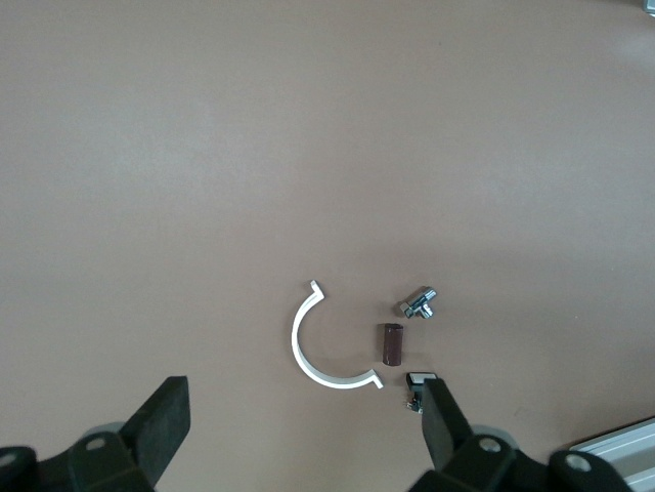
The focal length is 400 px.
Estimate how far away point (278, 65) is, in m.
0.58
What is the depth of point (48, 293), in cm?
60.4
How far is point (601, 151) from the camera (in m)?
0.62
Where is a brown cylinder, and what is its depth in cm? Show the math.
Position in the image: (392, 351)
Endpoints: (391, 365), (394, 324)
Apparent size = √((394 − 391)² + (365 − 324)²) = 41 px
Real size ≈ 6.5 cm
Distance = focal length × real size / apparent size = 400 × 6.5 / 41 = 63.4 cm
